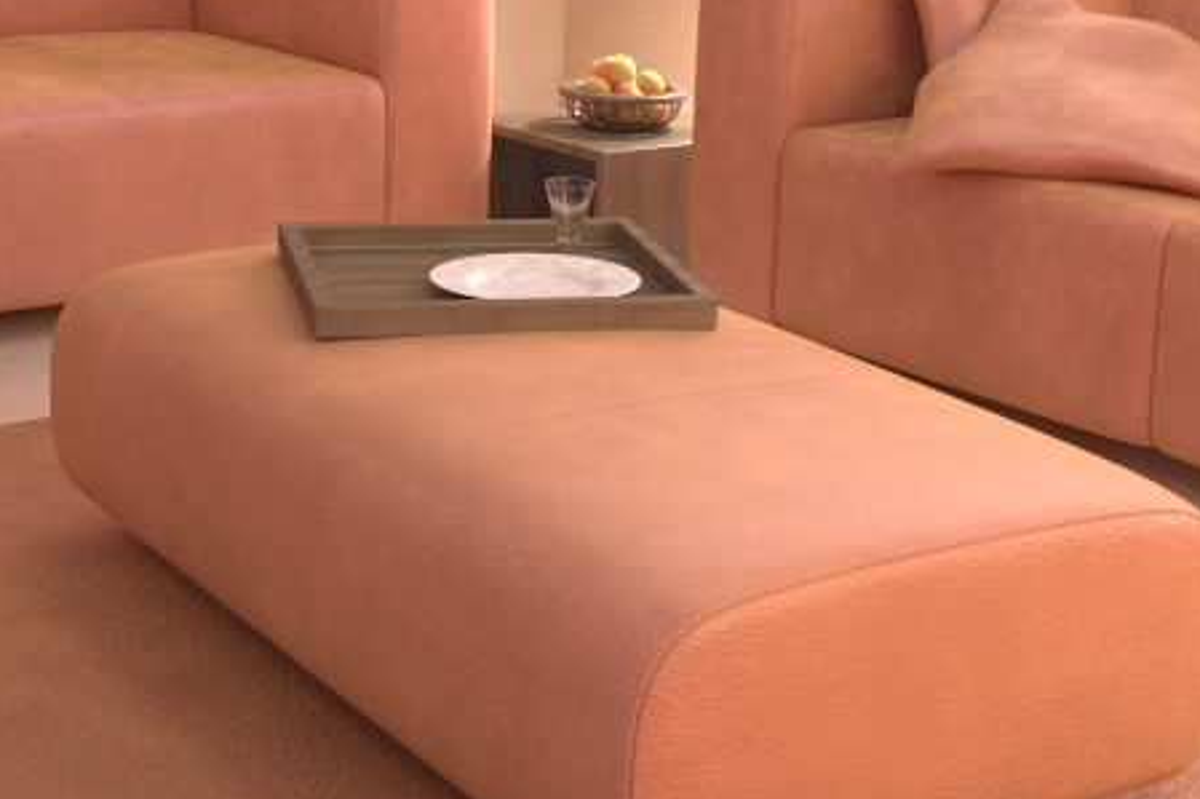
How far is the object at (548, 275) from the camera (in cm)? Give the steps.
Edge pixels: (428, 275), (641, 275)
Physical size ≈ 24.1 cm
Size in the image = 641 - 428 = 213 px
Focal length ≈ 2370 px
Depth = focal length · physical size / size in the image = 2370 · 24.1 / 213 = 268.2 cm
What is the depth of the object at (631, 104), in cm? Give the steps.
Edge pixels: (558, 92), (686, 103)
Physical size ≈ 23.4 cm
Size in the image = √((686 - 558)² + (103 - 92)²) = 128 px
Depth = focal length · physical size / size in the image = 2370 · 23.4 / 128 = 433.3 cm
